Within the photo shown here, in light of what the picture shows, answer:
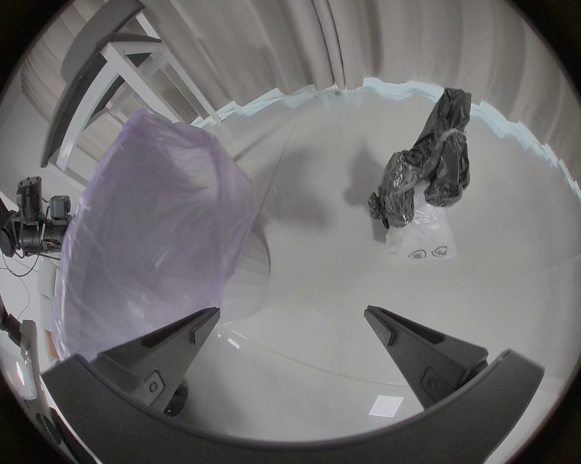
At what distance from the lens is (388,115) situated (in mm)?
305

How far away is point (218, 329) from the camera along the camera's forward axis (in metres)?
0.251

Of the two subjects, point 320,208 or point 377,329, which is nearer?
point 377,329

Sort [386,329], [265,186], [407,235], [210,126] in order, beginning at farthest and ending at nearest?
[210,126]
[265,186]
[407,235]
[386,329]

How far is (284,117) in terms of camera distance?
16.50 inches

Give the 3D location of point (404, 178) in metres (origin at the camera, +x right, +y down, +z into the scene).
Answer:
(0.118, -0.055, 0.135)

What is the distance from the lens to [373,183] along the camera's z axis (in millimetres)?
254

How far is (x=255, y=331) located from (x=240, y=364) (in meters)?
0.070

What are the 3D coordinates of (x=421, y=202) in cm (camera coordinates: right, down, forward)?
(13.9, -3.1, 13.4)

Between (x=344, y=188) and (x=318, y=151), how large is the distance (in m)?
0.117

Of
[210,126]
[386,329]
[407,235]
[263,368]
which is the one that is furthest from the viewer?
[210,126]

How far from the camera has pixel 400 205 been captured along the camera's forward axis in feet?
0.482

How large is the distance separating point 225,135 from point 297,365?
67.2 centimetres

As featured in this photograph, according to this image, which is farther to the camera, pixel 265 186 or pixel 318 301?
pixel 265 186

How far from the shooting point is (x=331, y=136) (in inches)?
12.94

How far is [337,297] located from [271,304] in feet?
0.346

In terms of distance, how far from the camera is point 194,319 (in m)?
0.068

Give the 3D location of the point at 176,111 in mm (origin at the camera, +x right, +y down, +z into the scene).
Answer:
(-583, -618, 567)

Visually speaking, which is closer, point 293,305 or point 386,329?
point 386,329

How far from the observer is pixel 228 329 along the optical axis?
244 mm

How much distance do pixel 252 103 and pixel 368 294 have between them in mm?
730

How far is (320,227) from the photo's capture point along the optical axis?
10.23 inches

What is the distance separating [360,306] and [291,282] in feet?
0.359
